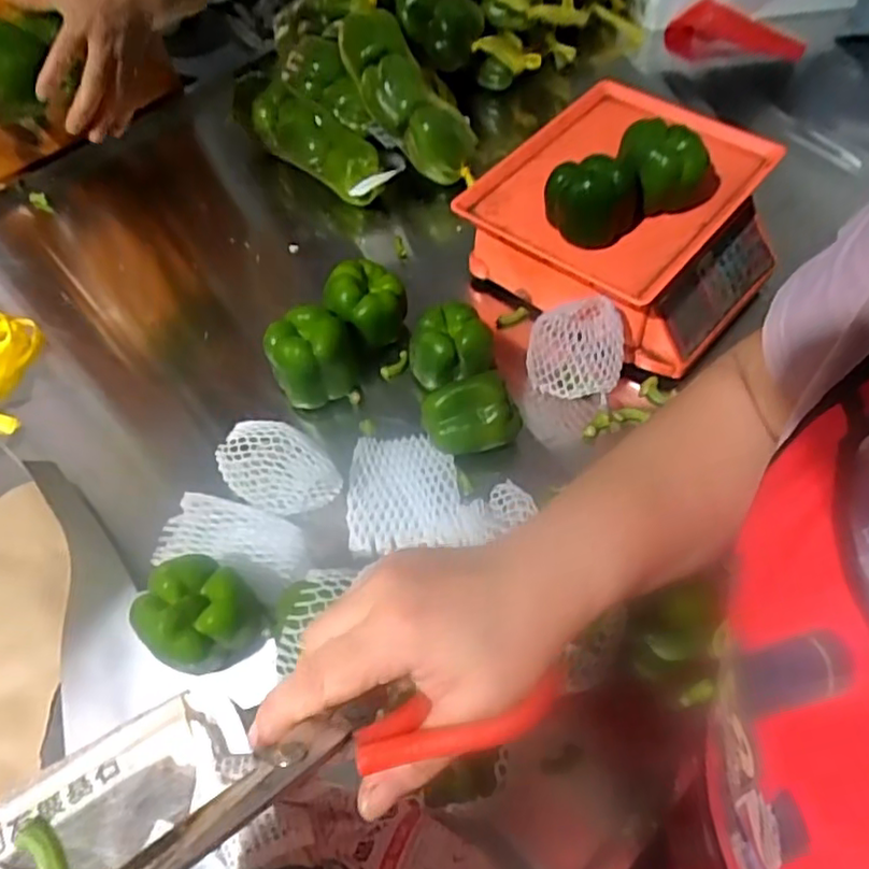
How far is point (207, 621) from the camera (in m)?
0.515
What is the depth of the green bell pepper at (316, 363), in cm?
70.3
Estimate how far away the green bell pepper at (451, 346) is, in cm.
71.3
